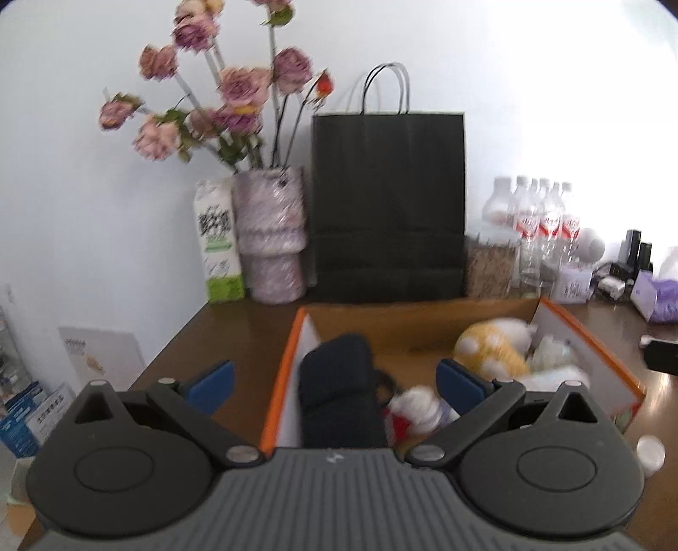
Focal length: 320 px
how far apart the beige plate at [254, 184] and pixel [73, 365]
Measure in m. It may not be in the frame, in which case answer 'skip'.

skip

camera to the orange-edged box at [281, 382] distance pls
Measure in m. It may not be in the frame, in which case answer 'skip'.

0.253 meters

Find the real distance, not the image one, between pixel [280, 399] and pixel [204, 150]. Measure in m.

0.570 meters

